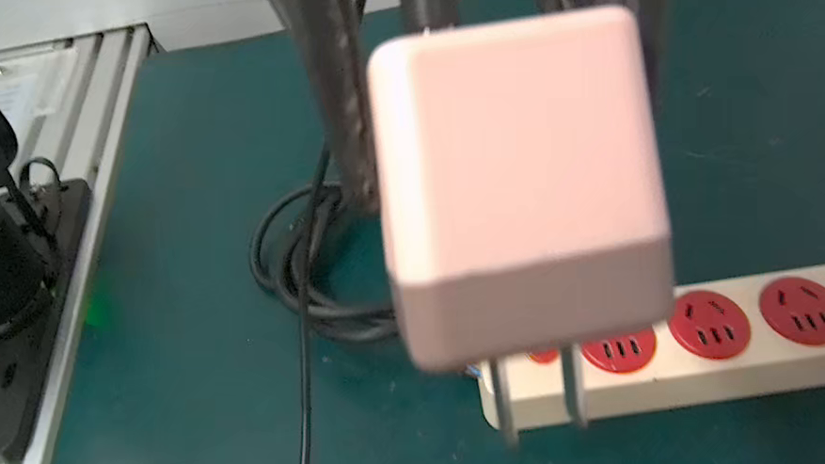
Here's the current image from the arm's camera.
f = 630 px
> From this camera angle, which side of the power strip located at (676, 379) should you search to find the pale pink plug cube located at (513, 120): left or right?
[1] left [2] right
1
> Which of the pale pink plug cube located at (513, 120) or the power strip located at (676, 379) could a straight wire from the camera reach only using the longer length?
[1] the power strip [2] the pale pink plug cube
1
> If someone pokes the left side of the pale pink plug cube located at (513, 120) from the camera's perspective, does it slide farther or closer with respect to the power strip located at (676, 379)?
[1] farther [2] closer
2
